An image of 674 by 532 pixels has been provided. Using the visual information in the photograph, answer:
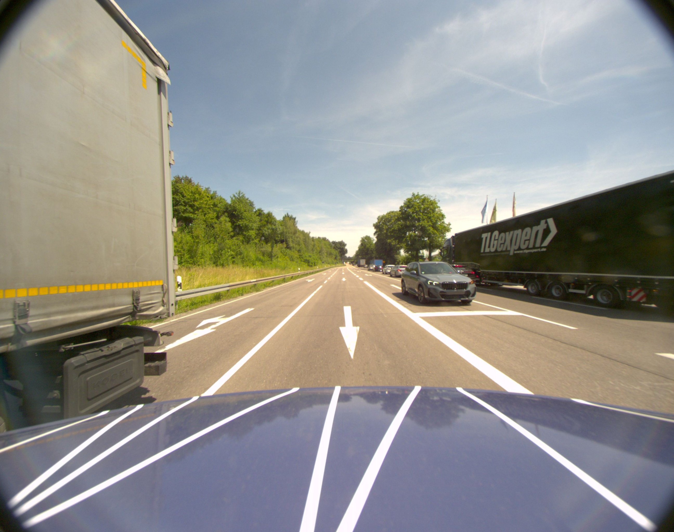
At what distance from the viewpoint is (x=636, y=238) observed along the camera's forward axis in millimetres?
7126

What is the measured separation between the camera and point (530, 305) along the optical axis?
903 cm

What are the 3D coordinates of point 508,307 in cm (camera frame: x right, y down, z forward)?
(617, 142, 856)

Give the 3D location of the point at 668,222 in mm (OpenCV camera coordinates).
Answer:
(8990, -1251, 6453)

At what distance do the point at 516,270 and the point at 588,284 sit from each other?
3.66 meters

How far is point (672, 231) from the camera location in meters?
6.41

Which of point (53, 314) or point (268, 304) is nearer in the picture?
point (53, 314)

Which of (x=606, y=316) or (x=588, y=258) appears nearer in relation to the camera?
(x=606, y=316)

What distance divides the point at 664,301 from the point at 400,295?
8.15 metres

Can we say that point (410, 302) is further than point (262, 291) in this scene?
No

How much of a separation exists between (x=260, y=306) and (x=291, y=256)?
54.3 m

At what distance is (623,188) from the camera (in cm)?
747

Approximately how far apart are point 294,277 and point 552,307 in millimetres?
23622

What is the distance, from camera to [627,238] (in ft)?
24.0

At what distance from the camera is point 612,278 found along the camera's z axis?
25.6ft

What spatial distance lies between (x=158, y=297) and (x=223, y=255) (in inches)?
1368

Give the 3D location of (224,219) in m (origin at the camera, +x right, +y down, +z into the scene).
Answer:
(-19.98, -8.62, 41.36)

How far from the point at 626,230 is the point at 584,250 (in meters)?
1.43

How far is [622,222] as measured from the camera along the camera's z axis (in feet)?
24.5

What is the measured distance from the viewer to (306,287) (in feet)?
60.4

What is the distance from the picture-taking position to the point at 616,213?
765 cm

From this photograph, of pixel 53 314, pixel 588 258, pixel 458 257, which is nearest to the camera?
pixel 53 314

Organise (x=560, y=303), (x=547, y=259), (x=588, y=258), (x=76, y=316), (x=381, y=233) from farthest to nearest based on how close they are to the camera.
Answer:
(x=381, y=233), (x=547, y=259), (x=560, y=303), (x=588, y=258), (x=76, y=316)
